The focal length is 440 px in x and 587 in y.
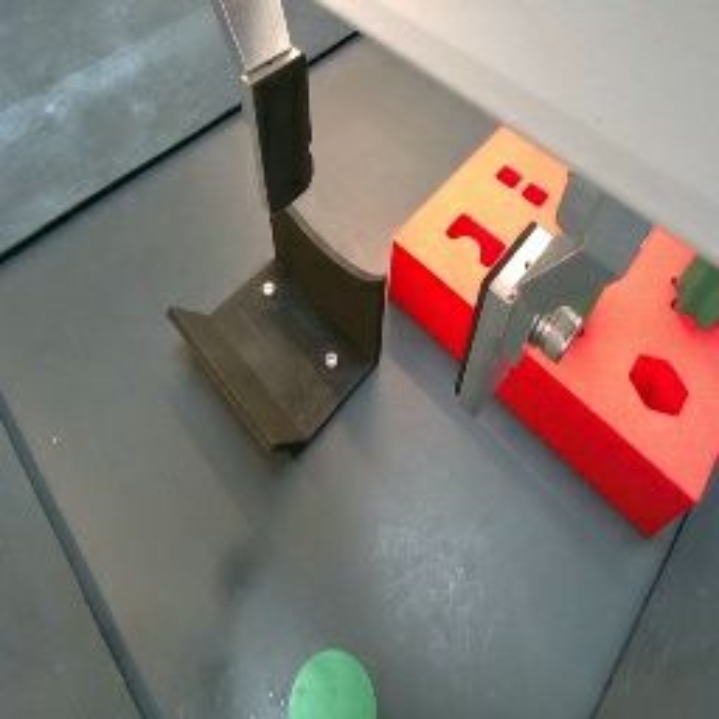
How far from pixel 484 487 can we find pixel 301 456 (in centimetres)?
12.8

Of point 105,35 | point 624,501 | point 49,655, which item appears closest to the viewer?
point 49,655

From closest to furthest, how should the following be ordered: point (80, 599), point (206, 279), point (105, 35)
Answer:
point (80, 599)
point (206, 279)
point (105, 35)

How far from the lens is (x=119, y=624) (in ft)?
0.859

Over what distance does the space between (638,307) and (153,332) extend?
14.51 inches

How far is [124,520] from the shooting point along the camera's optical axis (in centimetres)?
28.9

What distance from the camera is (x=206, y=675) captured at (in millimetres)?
250

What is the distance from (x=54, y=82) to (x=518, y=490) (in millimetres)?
482

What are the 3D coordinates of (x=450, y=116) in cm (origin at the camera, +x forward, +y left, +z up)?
(48.8, -11.1, 20.4)

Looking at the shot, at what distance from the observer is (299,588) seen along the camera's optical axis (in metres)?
0.272

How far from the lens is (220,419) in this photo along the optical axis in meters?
0.323

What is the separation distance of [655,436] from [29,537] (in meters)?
0.382

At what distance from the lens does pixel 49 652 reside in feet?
0.748

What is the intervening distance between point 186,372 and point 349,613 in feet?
0.601

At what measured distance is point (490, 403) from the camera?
1.079 feet

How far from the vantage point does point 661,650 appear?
0.788ft

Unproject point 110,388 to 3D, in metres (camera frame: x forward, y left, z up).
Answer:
(0.334, 0.184, -0.017)

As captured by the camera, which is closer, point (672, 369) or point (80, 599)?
point (80, 599)

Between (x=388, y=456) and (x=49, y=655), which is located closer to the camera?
(x=49, y=655)

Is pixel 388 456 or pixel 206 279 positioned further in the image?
pixel 206 279

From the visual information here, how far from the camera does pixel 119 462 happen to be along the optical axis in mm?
308

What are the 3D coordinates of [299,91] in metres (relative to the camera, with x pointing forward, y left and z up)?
(0.150, 0.018, 0.069)

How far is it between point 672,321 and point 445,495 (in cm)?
18.2
